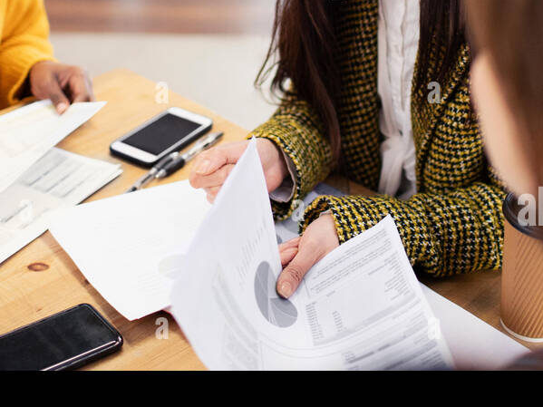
Between the silver pen located at 176,161 and the black smartphone located at 44,344, what's closest to the camera? Use a full sentence.

In the depth comparison of the silver pen located at 176,161 and the black smartphone located at 44,344, the closer one is the black smartphone.

Depth to the paper coffee cup, please. (Unit: cm) Use a full sentence.

The paper coffee cup appears at a camera distance of 111 cm.

What's the straight distance from the point at 420,12 over to the black smartphone located at 44,344 (cm)? Use a full sentence.

A straight line from the point at 420,12 to the black smartphone located at 44,344 would be 51 cm long.

How far does the document with pie chart located at 323,306 lie from the point of view of this shot (cm)? Use a full sentence.

The z-distance from the camera to the document with pie chart located at 323,306 is 110 cm.

Say whether the point at 420,12 is located less than 110 cm from the camera that shot this.

No.

